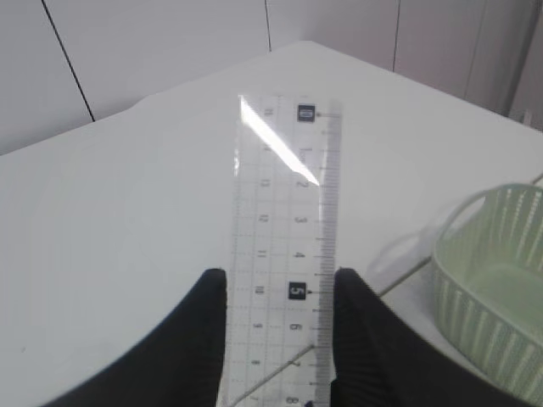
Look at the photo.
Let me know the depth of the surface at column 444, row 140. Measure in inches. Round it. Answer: 24
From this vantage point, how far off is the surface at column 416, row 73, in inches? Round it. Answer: 50
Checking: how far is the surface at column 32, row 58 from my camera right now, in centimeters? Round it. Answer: 67
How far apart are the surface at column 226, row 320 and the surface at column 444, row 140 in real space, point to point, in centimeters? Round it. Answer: 57
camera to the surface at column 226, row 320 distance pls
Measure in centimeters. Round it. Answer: 12
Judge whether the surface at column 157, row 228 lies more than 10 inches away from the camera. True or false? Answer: true
